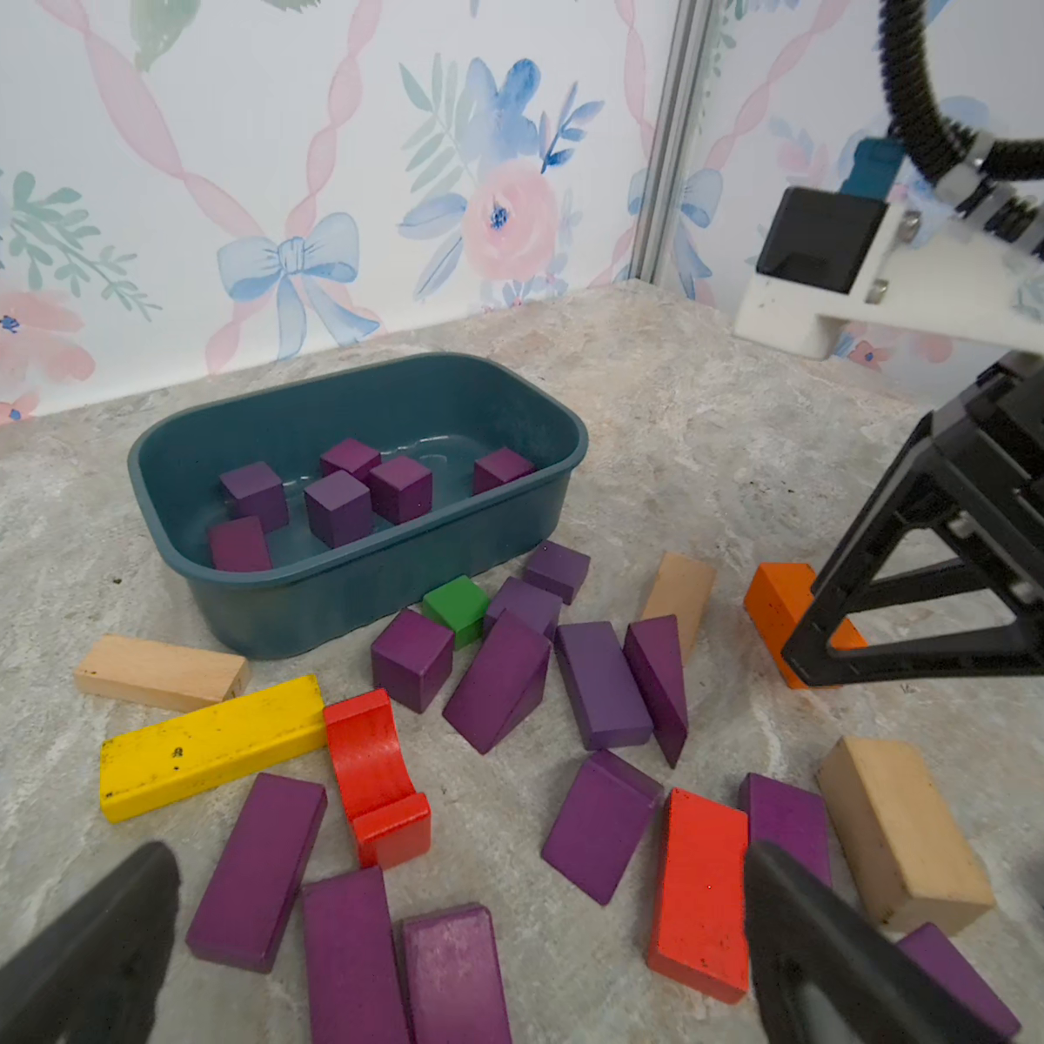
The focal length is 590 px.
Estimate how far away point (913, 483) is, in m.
0.168
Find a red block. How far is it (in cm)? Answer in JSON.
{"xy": [390, 813], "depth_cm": 21.4}
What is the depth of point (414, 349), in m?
0.589
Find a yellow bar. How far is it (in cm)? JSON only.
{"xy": [187, 755], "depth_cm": 24.1}
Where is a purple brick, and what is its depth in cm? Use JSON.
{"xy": [239, 922], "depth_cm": 19.9}
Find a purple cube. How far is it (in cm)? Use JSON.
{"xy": [257, 494], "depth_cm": 35.0}
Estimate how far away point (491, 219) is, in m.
0.663
